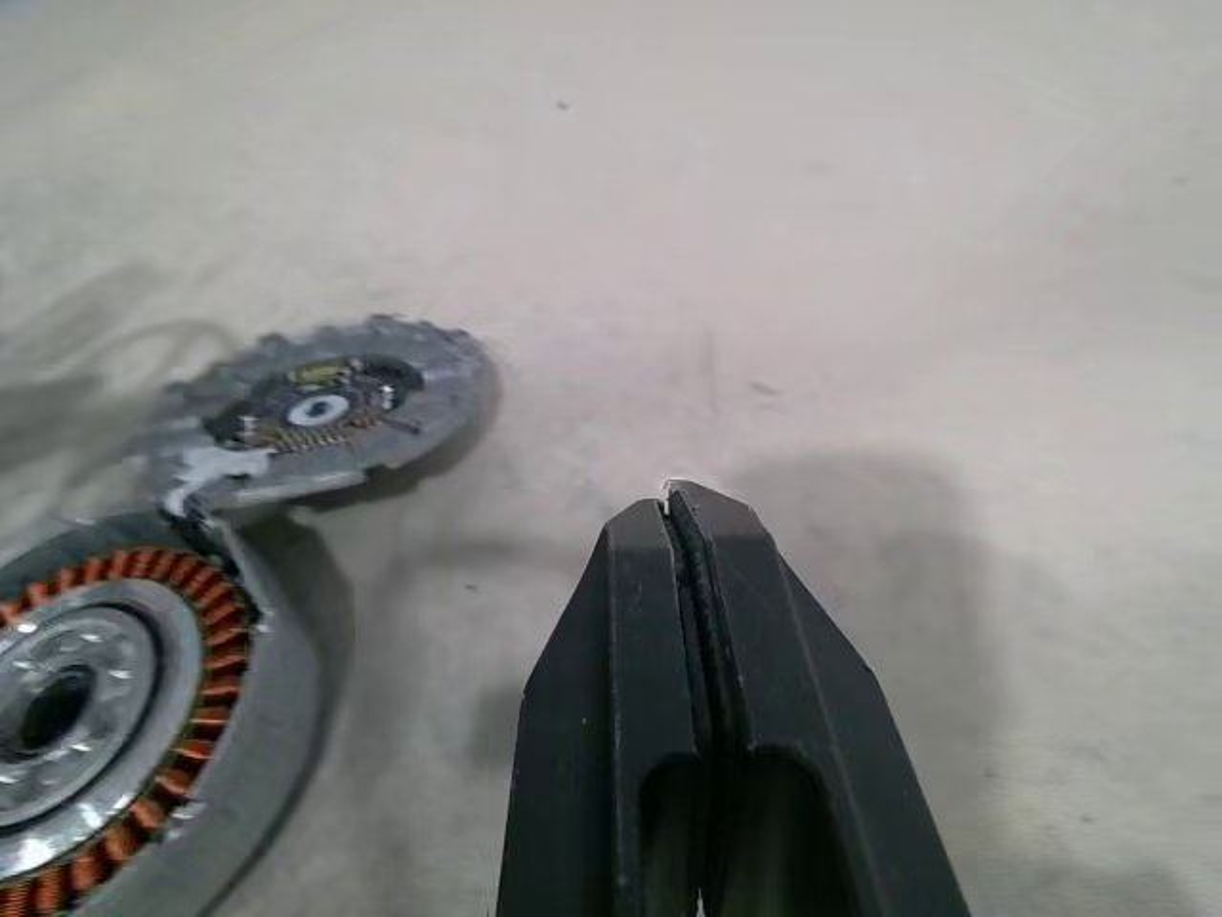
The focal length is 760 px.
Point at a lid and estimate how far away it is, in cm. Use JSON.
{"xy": [314, 411], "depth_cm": 19.7}
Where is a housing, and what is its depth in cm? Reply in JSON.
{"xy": [96, 707], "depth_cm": 13.9}
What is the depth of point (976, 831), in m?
0.12
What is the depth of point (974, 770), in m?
0.13
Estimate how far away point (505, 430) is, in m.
0.20
